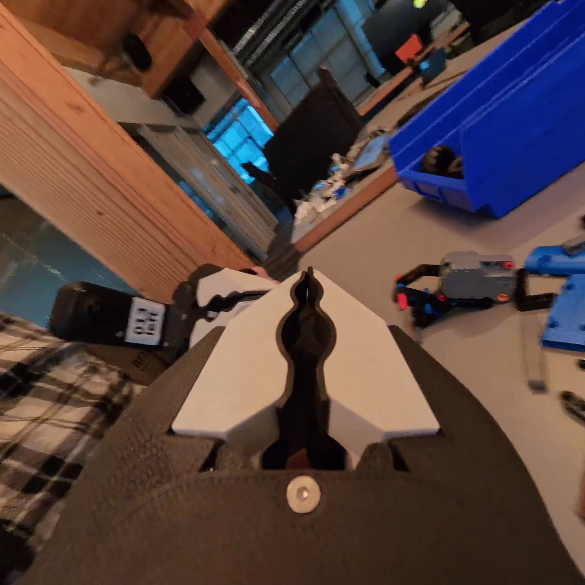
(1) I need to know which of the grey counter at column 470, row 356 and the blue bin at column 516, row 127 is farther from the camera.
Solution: blue bin
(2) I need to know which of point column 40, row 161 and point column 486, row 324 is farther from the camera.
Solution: point column 40, row 161
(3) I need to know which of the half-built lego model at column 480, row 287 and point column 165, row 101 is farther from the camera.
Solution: point column 165, row 101
